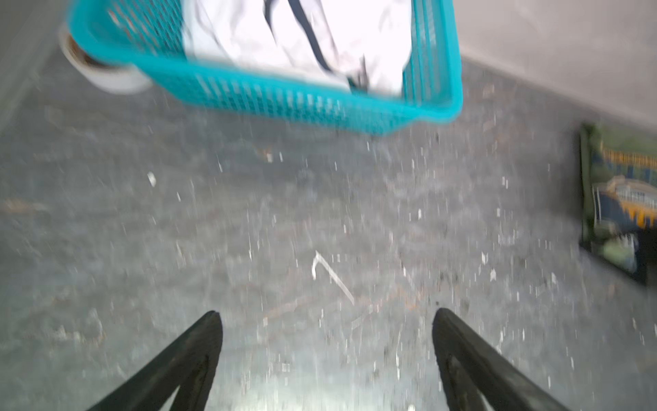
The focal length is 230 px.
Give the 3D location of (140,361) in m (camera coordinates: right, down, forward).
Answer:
(-0.178, 0.145, 0.218)

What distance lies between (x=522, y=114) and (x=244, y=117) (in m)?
0.49

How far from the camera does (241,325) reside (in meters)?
0.24

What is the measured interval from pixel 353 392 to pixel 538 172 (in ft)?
1.44

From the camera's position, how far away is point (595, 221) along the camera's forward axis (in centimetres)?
36.8

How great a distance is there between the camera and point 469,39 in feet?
1.37

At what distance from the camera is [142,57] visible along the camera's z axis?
18.3 cm

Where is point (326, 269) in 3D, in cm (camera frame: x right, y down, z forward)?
(-0.2, 8.0, 27.7)

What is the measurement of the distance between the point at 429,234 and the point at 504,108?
288 mm

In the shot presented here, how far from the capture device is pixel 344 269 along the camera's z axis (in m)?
0.28

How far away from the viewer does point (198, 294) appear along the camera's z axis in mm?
242

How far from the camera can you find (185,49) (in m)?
0.28

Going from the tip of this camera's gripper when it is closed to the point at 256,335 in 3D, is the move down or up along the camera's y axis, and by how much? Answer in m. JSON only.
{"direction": "down", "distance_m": 0.085}

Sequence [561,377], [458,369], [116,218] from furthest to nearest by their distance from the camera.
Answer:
[561,377], [116,218], [458,369]

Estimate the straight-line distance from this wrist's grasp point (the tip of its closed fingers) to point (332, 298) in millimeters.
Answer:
185

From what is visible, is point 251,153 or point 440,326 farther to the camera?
point 251,153

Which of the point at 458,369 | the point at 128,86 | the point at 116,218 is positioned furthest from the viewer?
the point at 128,86

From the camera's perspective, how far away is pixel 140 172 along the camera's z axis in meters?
0.26

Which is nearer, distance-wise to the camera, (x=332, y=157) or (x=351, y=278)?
(x=351, y=278)

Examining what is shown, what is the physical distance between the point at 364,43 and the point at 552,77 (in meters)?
0.43

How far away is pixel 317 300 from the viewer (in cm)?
26.6

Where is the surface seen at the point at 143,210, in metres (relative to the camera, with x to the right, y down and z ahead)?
(-0.201, 0.013, 0.250)

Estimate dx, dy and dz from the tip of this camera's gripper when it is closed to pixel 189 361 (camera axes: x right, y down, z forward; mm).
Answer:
(-45, -1, -19)

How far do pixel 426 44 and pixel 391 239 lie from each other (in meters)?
0.24

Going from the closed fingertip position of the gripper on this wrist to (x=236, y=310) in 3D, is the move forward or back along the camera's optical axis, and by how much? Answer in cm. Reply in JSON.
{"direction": "forward", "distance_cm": 15.2}

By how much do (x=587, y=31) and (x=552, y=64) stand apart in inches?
2.29
